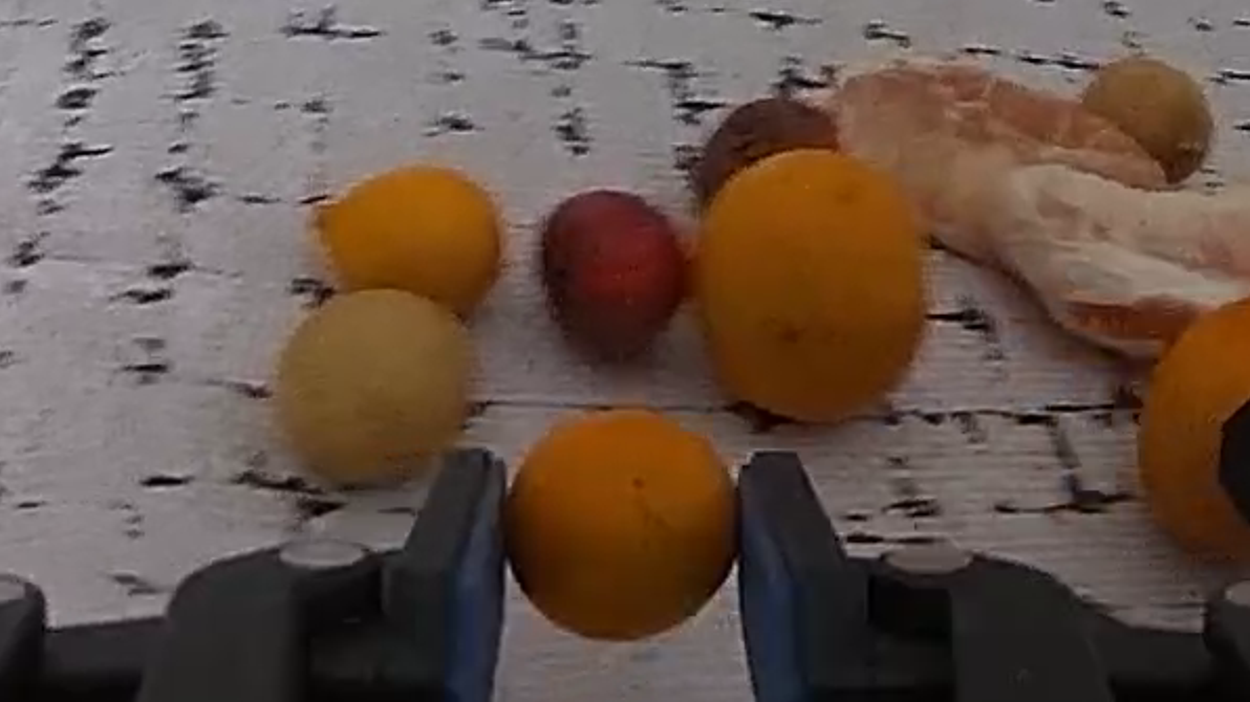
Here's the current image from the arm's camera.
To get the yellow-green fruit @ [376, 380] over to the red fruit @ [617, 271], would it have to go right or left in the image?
right
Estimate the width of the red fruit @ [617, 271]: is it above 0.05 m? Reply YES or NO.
NO
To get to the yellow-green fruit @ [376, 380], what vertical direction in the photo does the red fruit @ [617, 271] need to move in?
down
